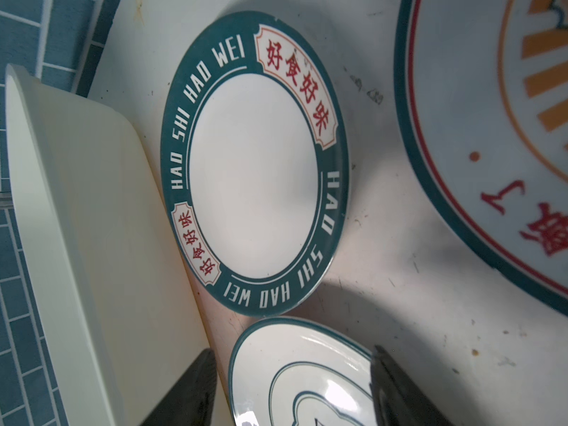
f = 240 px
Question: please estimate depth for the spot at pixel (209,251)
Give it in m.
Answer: Approximately 0.206 m.

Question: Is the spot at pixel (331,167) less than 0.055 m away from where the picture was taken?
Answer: No

